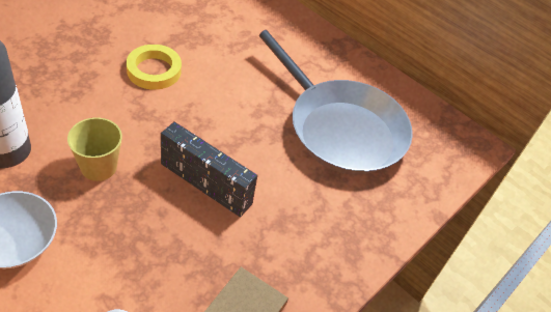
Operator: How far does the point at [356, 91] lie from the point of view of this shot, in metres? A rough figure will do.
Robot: 1.3
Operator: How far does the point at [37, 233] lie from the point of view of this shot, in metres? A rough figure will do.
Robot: 1.0
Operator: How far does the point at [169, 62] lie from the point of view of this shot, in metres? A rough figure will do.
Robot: 1.3
